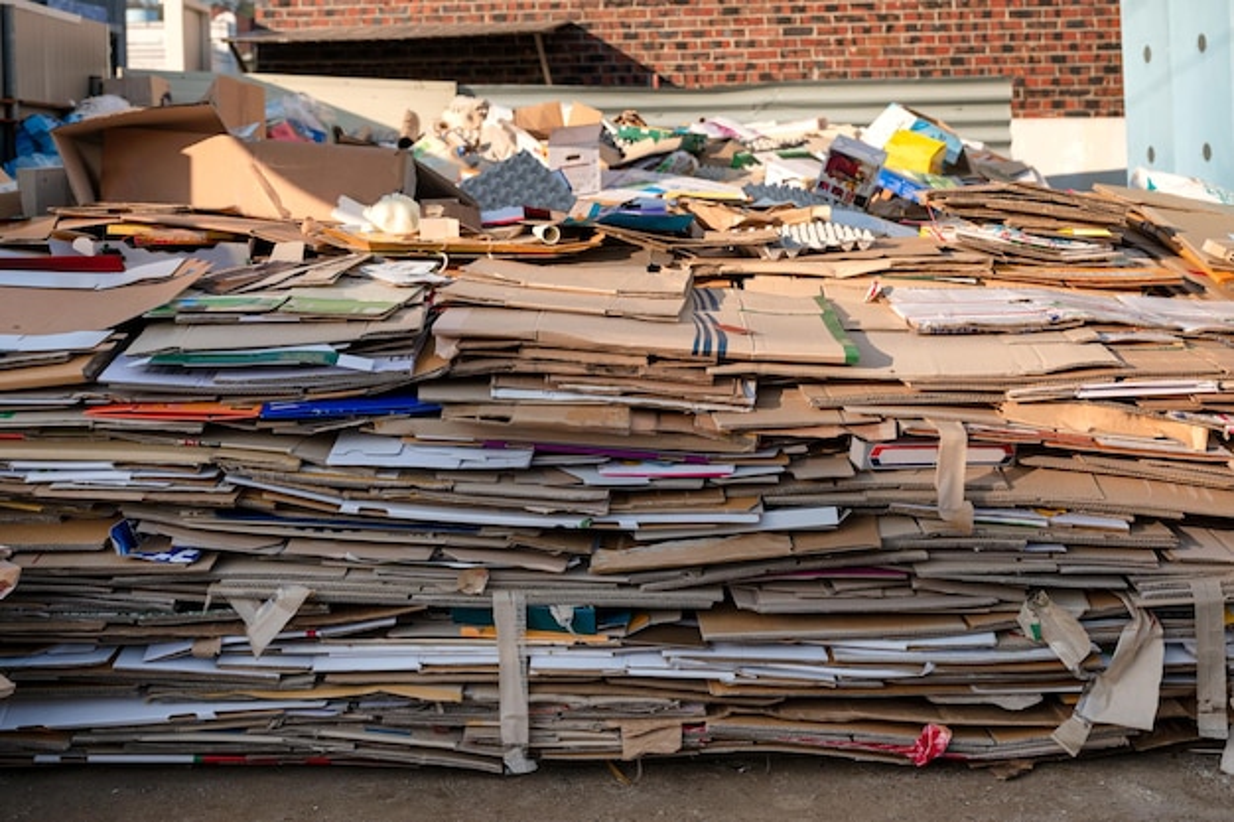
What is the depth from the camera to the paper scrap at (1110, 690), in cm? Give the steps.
Opposite edges: (1156, 618), (1070, 755)
Physical size parallel to the image plane: about 41.5 cm
Size in pixels = sqrt((1156 - 1070)^2 + (755 - 618)^2) = 162 px
Focal length: about 1430 px
Distance = focal length * physical size / size in pixels = 1430 * 41.5 / 162 = 366.3 cm
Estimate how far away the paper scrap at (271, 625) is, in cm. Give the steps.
Opposite edges: (243, 622), (312, 592)
Physical size parallel to the image plane: about 19.3 cm
Size in pixels = sqrt((312 - 243)^2 + (622 - 592)^2) = 75 px
Distance = focal length * physical size / size in pixels = 1430 * 19.3 / 75 = 368.0 cm
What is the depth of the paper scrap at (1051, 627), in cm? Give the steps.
Opposite edges: (1023, 602), (1090, 656)
Physical size parallel to the image plane: about 21.7 cm
Size in pixels = sqrt((1090 - 1023)^2 + (656 - 602)^2) = 86 px
Distance = focal length * physical size / size in pixels = 1430 * 21.7 / 86 = 360.8 cm
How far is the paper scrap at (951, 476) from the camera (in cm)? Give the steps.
Opposite edges: (949, 420), (957, 531)
Physical size parallel to the image plane: about 27.9 cm
Size in pixels = sqrt((957 - 949)^2 + (531 - 420)^2) = 111 px
Distance = focal length * physical size / size in pixels = 1430 * 27.9 / 111 = 359.4 cm
